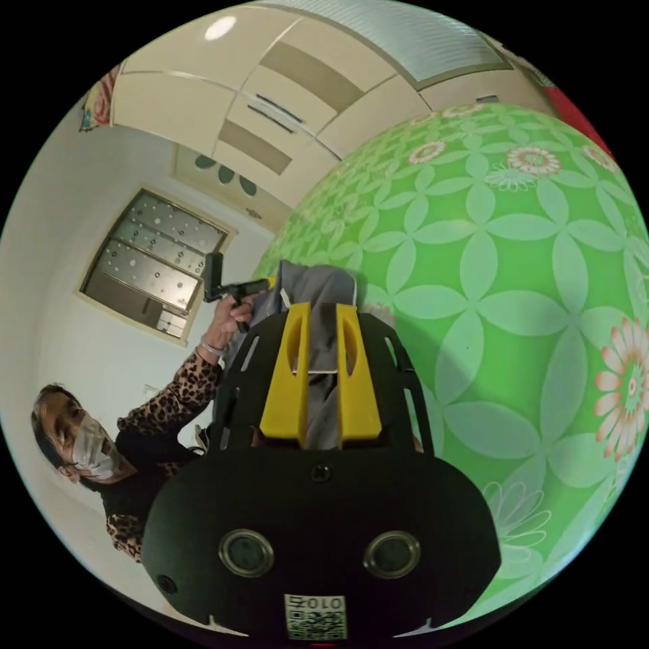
How far does the point at (231, 216) sit from the point at (350, 217)? Use cm.
Answer: Best guess: 247 centimeters.
Camera distance of the point at (231, 216)? Use cm.
Answer: 202 centimeters.
Say which is nearer to the lens: the point at (350, 217) or the point at (259, 385).
Answer: It looks like the point at (259, 385) is nearer.
What's the distance from my viewpoint to the point at (399, 326)? Use cm.
Answer: Close to 17 centimeters.
Which of the point at (381, 417) and the point at (156, 282) is the camera farther from?
Answer: The point at (156, 282) is the farther one.
How far away from the viewer does the point at (245, 197) sit? Use cm.
Answer: Estimated at 177 centimeters.
If you measured straight from the point at (399, 326) to the point at (381, 417) with a ruler, what would you get? Use cm.
Answer: About 12 centimeters.
